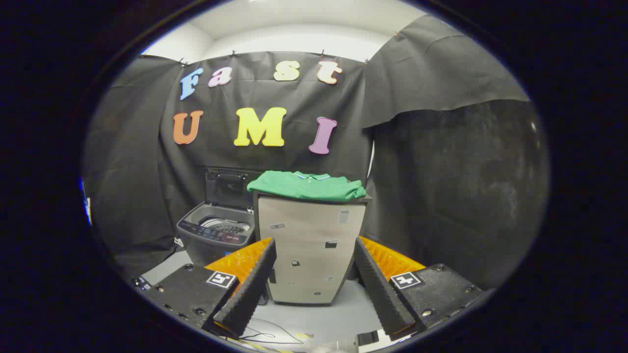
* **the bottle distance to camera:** Not in view
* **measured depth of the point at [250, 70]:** 84.0 centimeters
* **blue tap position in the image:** Not visible
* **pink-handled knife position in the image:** Not in this picture
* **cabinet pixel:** [310, 245]
